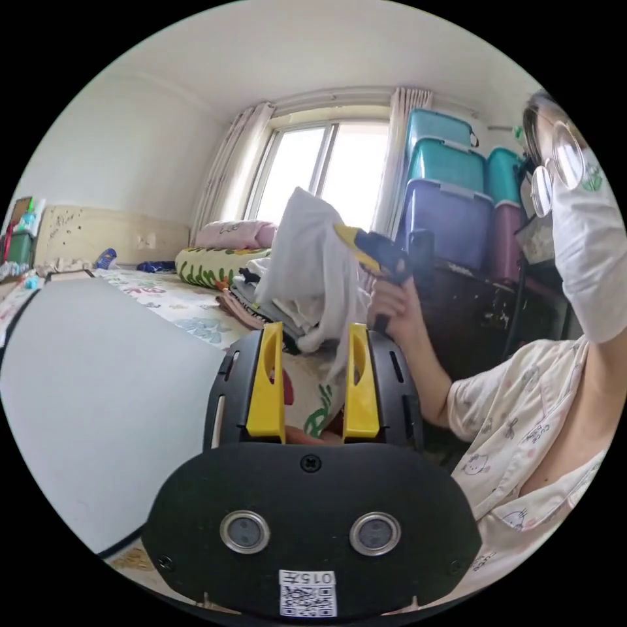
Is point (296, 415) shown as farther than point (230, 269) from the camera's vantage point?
No

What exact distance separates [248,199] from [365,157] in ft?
8.98

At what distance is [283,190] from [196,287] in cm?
289.7

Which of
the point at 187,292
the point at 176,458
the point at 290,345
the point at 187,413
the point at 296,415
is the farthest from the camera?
the point at 187,292

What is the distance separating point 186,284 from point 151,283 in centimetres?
52.9

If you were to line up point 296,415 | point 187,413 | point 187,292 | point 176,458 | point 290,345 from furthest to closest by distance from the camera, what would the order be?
point 187,292, point 290,345, point 296,415, point 187,413, point 176,458

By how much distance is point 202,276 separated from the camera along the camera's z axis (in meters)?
2.02

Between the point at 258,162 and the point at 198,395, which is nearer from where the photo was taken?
the point at 198,395

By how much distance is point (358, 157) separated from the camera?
2.82m

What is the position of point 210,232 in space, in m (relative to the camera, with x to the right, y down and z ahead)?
(-1.588, -1.334, 2.346)

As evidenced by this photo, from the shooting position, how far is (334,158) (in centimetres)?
298.9

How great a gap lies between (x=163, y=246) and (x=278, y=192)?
2978mm

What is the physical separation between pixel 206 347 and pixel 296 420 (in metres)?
0.42

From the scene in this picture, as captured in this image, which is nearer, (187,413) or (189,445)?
(189,445)

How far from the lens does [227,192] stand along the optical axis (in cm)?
303.0

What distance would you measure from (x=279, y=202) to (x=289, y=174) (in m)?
0.76

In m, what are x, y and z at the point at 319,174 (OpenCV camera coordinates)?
(0.078, -2.967, 3.075)

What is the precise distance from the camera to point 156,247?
10.084 ft

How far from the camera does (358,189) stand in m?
2.90

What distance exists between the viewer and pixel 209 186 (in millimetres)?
3140

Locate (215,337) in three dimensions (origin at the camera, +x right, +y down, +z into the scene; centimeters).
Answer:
(-45.7, 7.9, 77.4)

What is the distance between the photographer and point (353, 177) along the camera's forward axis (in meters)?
2.91

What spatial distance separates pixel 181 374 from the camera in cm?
42.1
